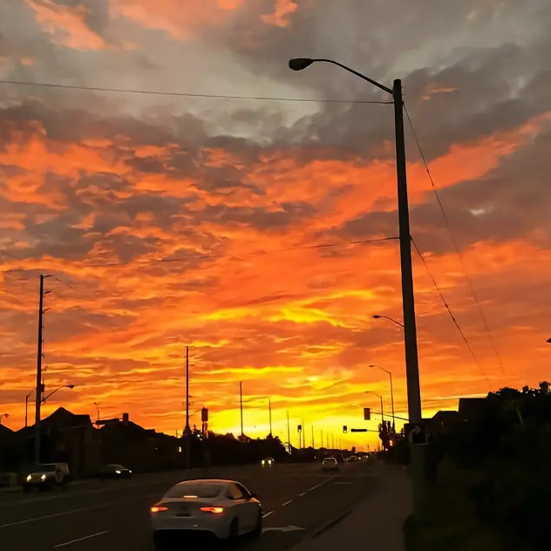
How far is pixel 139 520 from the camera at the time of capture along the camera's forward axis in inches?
995

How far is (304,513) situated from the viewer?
27.9 m

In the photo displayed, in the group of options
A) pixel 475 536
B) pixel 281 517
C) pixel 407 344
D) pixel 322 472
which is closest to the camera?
pixel 475 536

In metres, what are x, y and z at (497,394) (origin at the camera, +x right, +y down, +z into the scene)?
(8.06, 4.33, 30.69)

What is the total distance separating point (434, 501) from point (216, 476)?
4359 centimetres

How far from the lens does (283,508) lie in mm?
30552

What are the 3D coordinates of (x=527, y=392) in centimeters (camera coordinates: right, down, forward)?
(960, 448, 3227)

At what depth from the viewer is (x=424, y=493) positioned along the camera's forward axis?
18.4 metres

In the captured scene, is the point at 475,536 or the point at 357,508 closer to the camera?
the point at 475,536

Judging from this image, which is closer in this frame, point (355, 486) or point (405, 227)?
point (405, 227)

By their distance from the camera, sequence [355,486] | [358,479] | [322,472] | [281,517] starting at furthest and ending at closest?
[322,472]
[358,479]
[355,486]
[281,517]

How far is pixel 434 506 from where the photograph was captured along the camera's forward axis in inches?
863

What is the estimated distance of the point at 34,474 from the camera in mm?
50983

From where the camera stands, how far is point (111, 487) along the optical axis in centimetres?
5122

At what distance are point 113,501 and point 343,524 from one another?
49.9 feet

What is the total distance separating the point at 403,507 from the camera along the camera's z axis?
28.4 meters

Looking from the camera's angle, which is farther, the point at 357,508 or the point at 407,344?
the point at 357,508

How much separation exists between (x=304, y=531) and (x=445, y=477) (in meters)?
12.7

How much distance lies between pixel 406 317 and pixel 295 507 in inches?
593

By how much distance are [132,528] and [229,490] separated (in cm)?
487

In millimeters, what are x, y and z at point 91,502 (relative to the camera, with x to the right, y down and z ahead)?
(-7621, 9434, 34794)

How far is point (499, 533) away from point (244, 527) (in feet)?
27.3

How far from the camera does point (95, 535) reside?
20.7 meters
